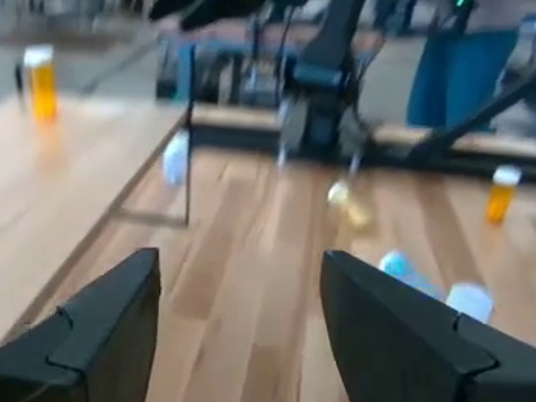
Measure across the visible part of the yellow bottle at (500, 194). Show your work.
Real size ~ 7.3 cm
Edges: (491, 222), (510, 166)
Apparent size = sqrt((510 - 491)**2 + (222 - 166)**2) = 59 px
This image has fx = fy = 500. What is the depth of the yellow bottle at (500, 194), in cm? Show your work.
Depth = focal length * real size / apparent size = 500 * 7.3 / 59 = 61.9 cm
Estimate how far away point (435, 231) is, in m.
0.59
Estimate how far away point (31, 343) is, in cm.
6.5
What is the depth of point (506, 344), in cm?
6.5
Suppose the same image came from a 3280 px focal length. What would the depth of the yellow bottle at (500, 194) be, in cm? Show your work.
Depth = focal length * real size / apparent size = 3280 * 7.3 / 59 = 405.8 cm
